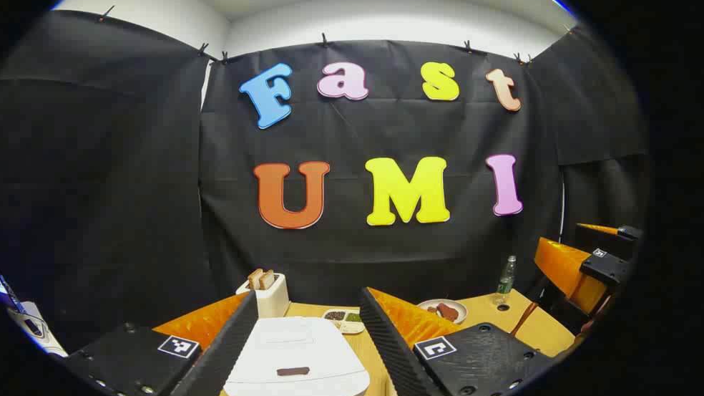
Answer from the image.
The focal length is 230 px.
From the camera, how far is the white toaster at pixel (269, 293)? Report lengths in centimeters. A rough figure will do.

Looking through the camera, the white toaster at pixel (269, 293) is about 57 cm away.

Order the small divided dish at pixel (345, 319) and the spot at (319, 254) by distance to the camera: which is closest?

In this photo, of the small divided dish at pixel (345, 319) and the spot at (319, 254), the one closer to the camera is the small divided dish at pixel (345, 319).

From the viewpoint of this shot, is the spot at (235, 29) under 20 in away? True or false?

false

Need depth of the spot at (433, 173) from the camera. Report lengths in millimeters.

In this image, the depth of the spot at (433, 173) is roughly 863 mm.

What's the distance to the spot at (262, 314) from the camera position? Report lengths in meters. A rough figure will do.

The range from the camera to the spot at (262, 314) is 0.54 m.

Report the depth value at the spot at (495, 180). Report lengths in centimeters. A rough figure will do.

The camera is separated from the spot at (495, 180) by 82 cm.

